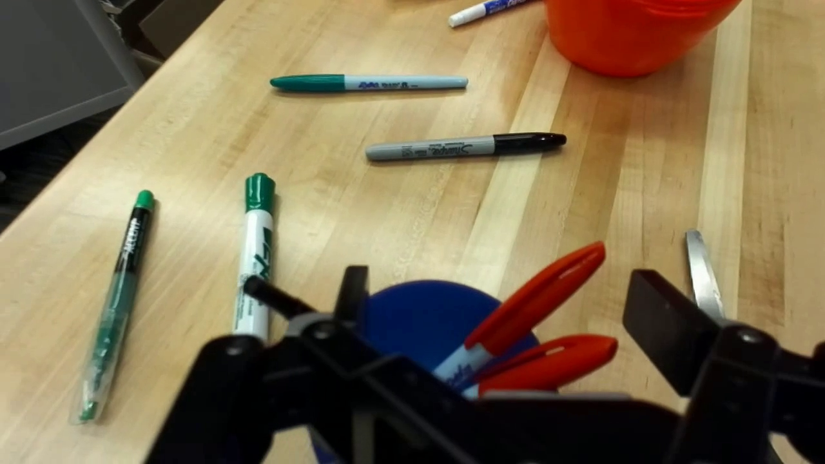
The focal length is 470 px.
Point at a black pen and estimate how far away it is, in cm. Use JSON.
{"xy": [528, 142], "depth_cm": 31.7}
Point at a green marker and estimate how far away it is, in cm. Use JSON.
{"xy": [98, 371], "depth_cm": 23.7}
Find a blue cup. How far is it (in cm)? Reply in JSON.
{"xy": [422, 314], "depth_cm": 17.8}
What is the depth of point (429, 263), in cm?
28.4
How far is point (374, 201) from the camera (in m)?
0.307
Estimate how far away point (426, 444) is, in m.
0.077
